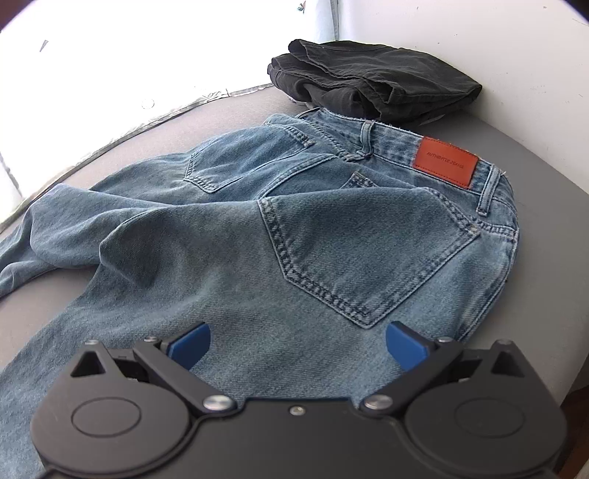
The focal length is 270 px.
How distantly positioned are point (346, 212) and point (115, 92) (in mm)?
535

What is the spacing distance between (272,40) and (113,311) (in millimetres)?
634

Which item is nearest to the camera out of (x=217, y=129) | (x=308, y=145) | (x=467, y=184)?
(x=467, y=184)

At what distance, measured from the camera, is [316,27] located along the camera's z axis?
0.509m

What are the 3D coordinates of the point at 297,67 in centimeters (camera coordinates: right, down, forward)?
(-0.5, -30.2, 36.8)

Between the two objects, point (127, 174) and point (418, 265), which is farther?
point (127, 174)

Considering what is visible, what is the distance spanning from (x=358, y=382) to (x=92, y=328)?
20.8 centimetres

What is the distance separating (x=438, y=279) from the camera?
6.98 inches

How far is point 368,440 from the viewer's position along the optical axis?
0.044m

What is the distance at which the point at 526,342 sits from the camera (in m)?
0.159

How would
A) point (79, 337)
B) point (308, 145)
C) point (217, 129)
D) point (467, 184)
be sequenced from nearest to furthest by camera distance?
point (79, 337) < point (467, 184) < point (308, 145) < point (217, 129)

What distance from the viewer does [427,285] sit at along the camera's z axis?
0.179 meters

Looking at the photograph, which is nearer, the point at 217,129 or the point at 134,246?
the point at 134,246

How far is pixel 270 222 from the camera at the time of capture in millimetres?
197

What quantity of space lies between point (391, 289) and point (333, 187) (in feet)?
0.374

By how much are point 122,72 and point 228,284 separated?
0.515 m

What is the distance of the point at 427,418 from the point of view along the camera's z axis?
46mm

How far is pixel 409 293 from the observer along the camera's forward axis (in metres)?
0.181

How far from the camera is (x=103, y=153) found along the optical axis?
433mm

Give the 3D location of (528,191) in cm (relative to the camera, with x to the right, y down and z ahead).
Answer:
(31.6, -8.7, 27.4)

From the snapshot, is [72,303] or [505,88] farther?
[505,88]

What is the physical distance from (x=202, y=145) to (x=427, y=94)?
32.1 centimetres

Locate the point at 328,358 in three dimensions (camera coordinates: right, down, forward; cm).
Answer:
(1.8, 6.7, 16.9)
